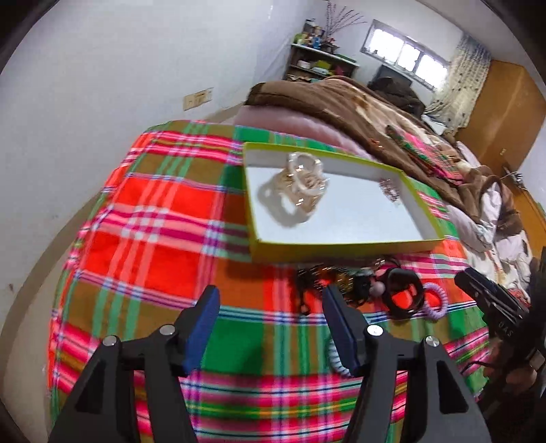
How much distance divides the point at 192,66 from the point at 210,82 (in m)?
0.216

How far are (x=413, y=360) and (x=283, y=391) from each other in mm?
107

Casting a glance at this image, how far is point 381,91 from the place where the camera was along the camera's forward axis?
1.581 meters

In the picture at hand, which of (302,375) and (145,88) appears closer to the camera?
(302,375)

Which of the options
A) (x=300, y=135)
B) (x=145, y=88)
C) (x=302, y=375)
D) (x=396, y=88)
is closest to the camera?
(x=302, y=375)

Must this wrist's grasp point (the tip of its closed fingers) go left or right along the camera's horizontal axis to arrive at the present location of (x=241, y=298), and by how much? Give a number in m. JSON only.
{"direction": "left", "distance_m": 0.023}

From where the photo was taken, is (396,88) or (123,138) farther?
(396,88)

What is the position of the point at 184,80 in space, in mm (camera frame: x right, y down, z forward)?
(-439, -794, 802)

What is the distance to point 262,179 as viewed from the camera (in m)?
0.252

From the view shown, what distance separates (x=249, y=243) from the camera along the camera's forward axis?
0.194m

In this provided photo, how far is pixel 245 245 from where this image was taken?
0.630ft

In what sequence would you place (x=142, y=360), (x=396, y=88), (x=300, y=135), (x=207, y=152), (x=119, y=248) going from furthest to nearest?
(x=396, y=88)
(x=300, y=135)
(x=207, y=152)
(x=119, y=248)
(x=142, y=360)

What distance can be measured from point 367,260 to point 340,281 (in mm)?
50

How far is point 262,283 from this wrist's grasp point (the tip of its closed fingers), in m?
0.045

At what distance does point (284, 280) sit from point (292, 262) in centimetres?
1.8

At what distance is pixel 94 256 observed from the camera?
14.4 cm

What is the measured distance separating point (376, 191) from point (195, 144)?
0.284 meters

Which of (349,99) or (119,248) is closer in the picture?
(119,248)

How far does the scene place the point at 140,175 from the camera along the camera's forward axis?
21.1cm

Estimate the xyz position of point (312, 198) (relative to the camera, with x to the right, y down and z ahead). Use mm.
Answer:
(43, -36, 204)

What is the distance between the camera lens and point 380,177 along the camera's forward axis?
316mm

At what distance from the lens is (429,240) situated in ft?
0.703

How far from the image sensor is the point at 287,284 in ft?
0.587

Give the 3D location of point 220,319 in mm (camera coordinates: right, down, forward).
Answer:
(-38, 65, 148)

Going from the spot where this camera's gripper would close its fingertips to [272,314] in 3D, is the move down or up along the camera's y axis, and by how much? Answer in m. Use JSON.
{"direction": "down", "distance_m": 0.030}

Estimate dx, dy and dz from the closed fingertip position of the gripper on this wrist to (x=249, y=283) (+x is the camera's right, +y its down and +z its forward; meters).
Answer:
(-0.017, 0.006, 0.041)

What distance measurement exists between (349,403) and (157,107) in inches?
45.21
